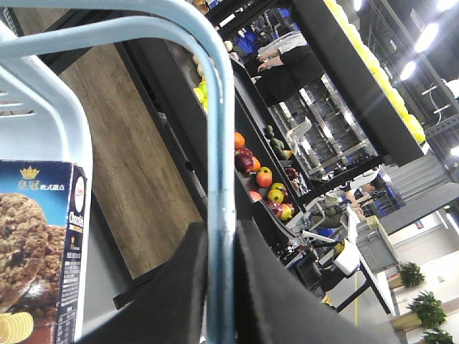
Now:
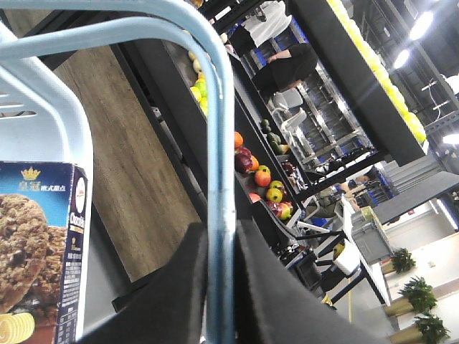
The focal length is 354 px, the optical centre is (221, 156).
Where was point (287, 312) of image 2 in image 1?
on the gripper
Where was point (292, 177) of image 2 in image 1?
[295, 182]
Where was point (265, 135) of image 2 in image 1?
[269, 141]
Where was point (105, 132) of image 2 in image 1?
[110, 132]
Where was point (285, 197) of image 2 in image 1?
[286, 198]
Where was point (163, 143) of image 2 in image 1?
[165, 142]
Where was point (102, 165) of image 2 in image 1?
[107, 164]
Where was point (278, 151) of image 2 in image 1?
[281, 156]
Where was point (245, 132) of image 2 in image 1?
[248, 135]
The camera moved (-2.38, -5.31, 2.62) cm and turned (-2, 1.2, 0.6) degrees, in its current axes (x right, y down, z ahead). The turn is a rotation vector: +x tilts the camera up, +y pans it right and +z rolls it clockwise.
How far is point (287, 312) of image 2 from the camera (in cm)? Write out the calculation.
Match in image 1: it moves with the camera, so can't triangulate
Depth ≈ 6.8 cm
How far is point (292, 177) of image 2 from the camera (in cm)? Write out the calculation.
Match in image 1: (295, 182)
Lens distortion: small
Corrected for the turn = (295, 182) rotated by (2, -1.2, -0.6) degrees = (287, 169)
Parallax in y = 169 - 177 = -8 px, too small to triangulate
Depth ≈ 214.5 cm
